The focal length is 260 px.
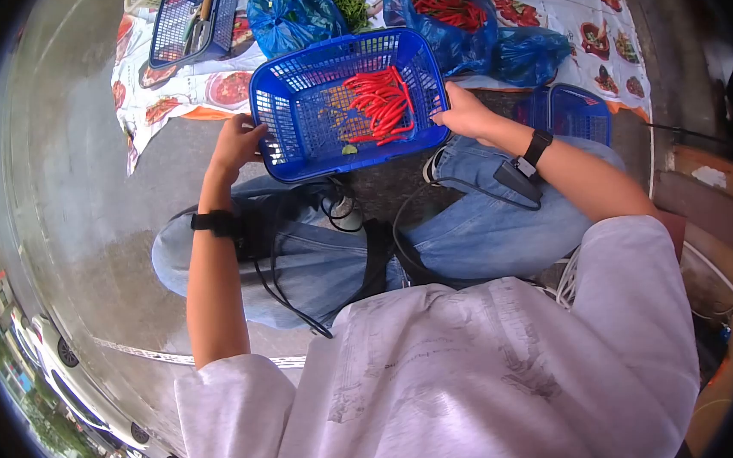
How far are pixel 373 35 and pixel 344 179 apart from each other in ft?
1.383

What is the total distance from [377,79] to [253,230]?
41.3 centimetres

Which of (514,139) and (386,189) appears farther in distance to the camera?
(386,189)

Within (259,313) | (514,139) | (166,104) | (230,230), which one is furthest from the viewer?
(166,104)

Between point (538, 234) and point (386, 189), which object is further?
point (386, 189)

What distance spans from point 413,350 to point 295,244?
24.4 centimetres

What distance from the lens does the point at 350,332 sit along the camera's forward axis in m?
0.284

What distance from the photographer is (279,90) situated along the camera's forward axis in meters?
0.478

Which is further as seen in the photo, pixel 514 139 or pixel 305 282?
pixel 305 282

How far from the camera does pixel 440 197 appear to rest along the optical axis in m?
0.748

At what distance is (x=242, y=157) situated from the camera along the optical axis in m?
0.347

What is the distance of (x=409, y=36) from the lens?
1.213 ft

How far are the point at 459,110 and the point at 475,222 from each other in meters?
0.174

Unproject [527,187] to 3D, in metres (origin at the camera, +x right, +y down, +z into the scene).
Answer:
(0.206, -0.053, 0.290)

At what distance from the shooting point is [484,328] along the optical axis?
25.9cm

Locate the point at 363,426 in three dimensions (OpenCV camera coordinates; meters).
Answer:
(-0.003, 0.177, 0.188)

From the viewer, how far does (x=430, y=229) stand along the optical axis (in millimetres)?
455

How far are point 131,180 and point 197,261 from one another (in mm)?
830

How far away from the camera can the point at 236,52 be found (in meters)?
0.589

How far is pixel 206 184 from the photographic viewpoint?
303 mm

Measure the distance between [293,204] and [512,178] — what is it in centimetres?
42.6

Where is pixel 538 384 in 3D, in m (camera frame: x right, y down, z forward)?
(0.149, 0.137, 0.164)

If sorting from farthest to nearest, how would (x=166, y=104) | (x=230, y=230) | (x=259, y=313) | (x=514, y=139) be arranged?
(x=166, y=104), (x=259, y=313), (x=230, y=230), (x=514, y=139)
